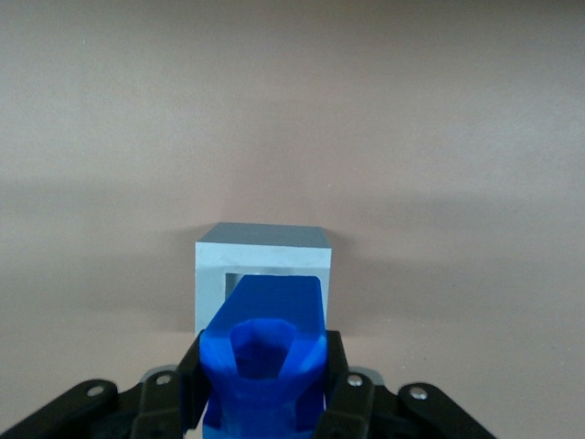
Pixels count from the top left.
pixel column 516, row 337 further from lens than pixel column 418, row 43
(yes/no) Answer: Yes.
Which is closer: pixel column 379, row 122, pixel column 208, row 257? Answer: Pixel column 208, row 257.
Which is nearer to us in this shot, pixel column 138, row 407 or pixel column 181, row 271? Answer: Pixel column 138, row 407.
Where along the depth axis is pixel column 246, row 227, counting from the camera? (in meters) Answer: 0.293 m.
